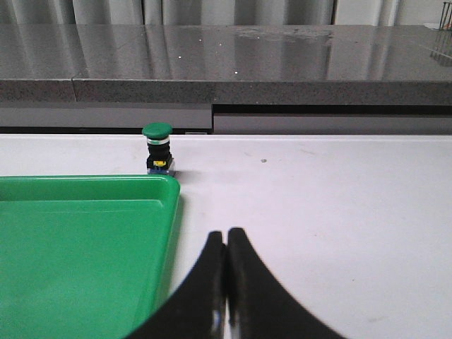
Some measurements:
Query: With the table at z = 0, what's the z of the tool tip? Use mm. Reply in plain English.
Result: The drop is 172 millimeters.
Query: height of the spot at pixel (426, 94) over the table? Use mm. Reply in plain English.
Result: It's 77 millimeters up.
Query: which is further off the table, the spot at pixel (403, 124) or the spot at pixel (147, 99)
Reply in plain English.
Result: It's the spot at pixel (147, 99).
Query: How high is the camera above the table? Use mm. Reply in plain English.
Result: The camera is at 257 millimeters.
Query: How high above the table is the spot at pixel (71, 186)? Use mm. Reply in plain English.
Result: Its height is 20 millimeters.
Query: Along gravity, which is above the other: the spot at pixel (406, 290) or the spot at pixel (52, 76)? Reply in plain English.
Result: It's the spot at pixel (52, 76).
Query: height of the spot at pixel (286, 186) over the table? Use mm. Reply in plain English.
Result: It's 0 millimeters up.
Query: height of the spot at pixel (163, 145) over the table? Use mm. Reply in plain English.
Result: It's 56 millimeters up.
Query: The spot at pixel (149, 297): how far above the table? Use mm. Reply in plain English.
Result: Its height is 29 millimeters.
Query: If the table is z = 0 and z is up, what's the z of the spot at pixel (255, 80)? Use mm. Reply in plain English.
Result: Its height is 96 millimeters.
